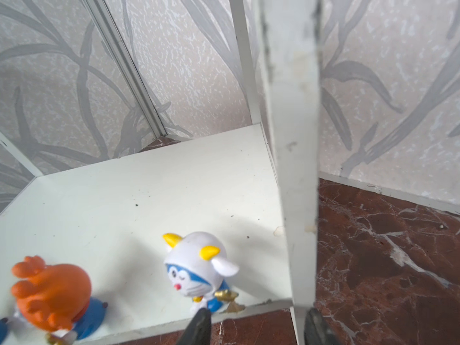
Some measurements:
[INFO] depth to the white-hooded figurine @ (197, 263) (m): 0.094
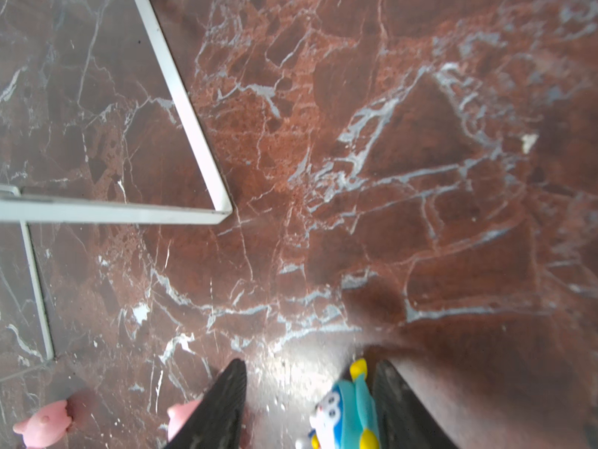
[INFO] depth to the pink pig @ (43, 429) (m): 0.229
